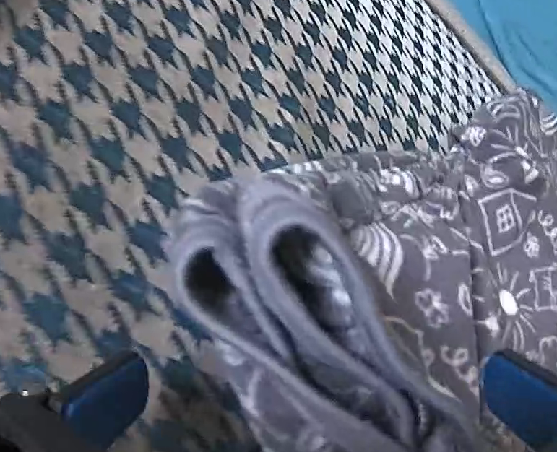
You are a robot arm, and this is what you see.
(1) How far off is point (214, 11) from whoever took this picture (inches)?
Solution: 9.8 in
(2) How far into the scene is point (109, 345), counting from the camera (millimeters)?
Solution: 157 mm
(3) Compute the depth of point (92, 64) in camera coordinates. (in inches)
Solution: 7.5 in
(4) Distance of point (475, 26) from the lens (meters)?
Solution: 0.491 m
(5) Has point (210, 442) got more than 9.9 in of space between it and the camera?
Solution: no
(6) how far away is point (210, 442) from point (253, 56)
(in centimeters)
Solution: 18.1 cm
